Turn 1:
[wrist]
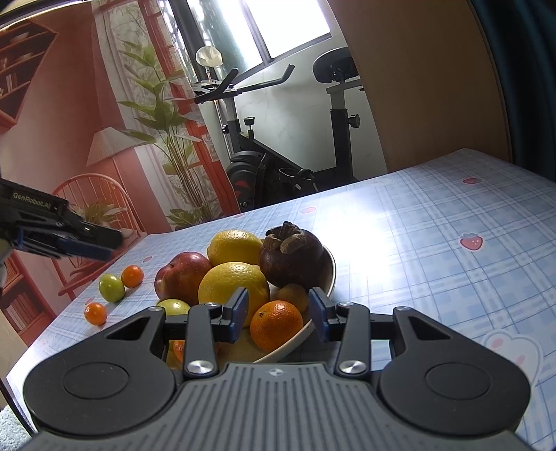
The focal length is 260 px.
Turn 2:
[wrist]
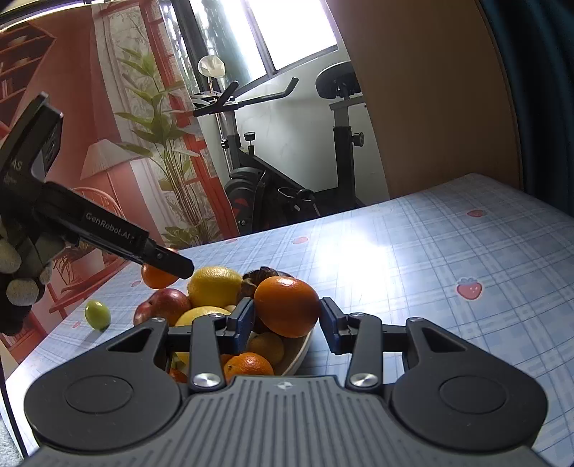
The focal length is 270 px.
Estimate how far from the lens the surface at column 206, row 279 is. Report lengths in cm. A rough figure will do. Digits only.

26

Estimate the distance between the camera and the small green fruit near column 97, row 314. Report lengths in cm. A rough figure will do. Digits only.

33

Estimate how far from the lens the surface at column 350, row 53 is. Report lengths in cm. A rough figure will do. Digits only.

46

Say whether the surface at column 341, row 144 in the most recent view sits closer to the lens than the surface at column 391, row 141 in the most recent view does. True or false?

false

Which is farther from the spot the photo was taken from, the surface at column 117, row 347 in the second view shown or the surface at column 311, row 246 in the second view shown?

surface at column 311, row 246 in the second view shown

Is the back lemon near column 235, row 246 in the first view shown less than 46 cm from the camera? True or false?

true

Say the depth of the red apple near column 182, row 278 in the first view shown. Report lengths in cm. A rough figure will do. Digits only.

23

